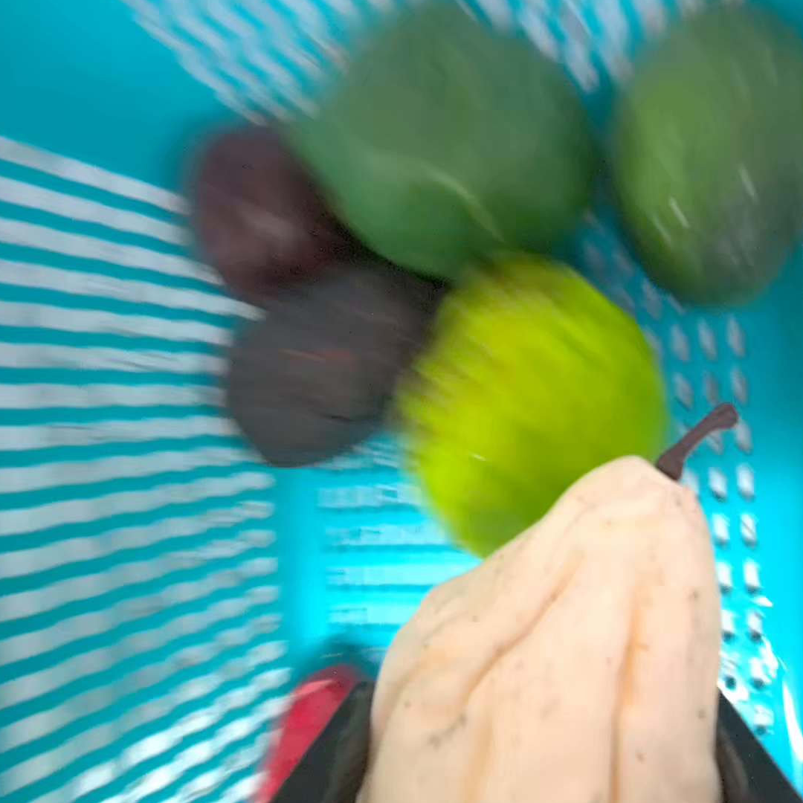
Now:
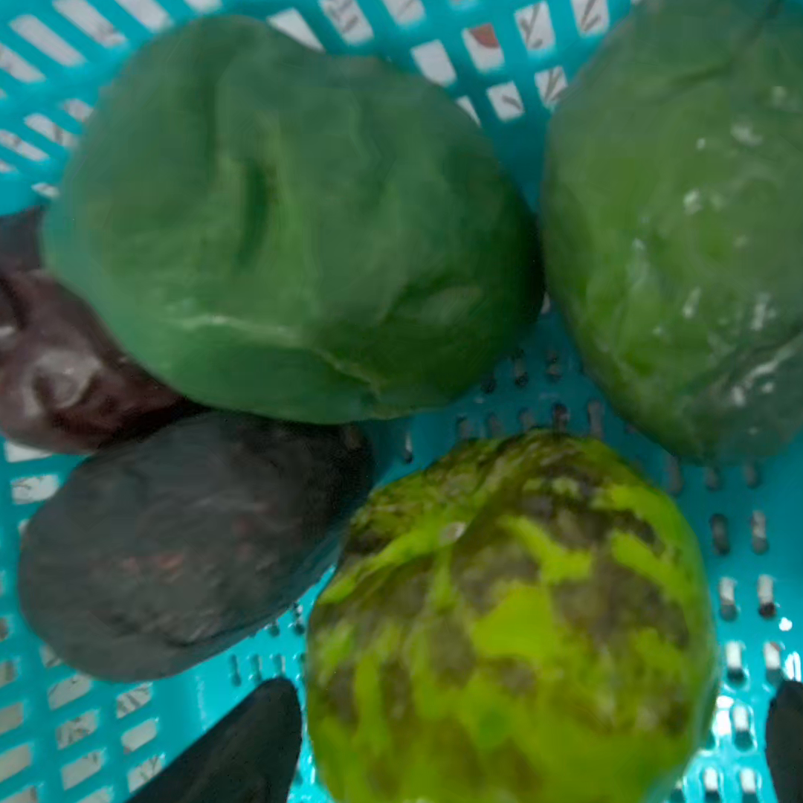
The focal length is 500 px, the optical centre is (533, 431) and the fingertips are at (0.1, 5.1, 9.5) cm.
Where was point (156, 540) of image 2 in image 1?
[336, 340]
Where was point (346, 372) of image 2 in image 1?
[477, 220]
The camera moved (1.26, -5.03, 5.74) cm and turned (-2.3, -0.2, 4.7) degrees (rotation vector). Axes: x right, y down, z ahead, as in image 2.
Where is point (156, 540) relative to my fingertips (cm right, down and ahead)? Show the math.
Same point in image 1: (336, 340)
Lens distortion: small
Corrected for the turn = (336, 340) rotated by (2.3, 0.2, -4.7) degrees = (329, 336)
Disparity in y = 336 - 540 = -204 px
Pixels from centre = 336 - 431 = -95 px
Depth = (focal length × move down - pixels from centre × move ahead) / disparity = (500 × (-5.03) - (-95) × 5.74) / (-204) = (-2515 - (-545.3)) / (-204) = -1969.7 / (-204) = 9.7 cm
Right of the camera = (x - centre x) × depth / focal length = (156 - 533) × 9.7 / 500 = -7.3 cm
Down from the camera = (y - centre y) × depth / focal length = (540 - 431) × 9.7 / 500 = 2.1 cm
From the fingertips = (right, down, depth) - fingertips = (-7.3, 2.1, 9.7) - (0.1, 5.1, 9.5) = (-7.4, -3.0, 0.2) cm
Would the fingertips close on that exact spot? no
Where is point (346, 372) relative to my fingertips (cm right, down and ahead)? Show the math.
Same point in image 1: (477, 220)
Lens distortion: small, but non-square pixels can throw off triangulation
Estimated depth ≈ 8.7 cm
Right of the camera = (x - centre x) × depth / focal length = (346 - 533) × 8.7 / 500 = -3.3 cm
Down from the camera = (y - centre y) × depth / focal length = (372 - 431) × 8.7 / 500 = -1.0 cm
From the fingertips = (right, down, depth) - fingertips = (-3.3, -1.0, 8.7) - (0.1, 5.1, 9.5) = (-3.4, -6.1, -0.8) cm
Would the fingertips close on that exact spot? no
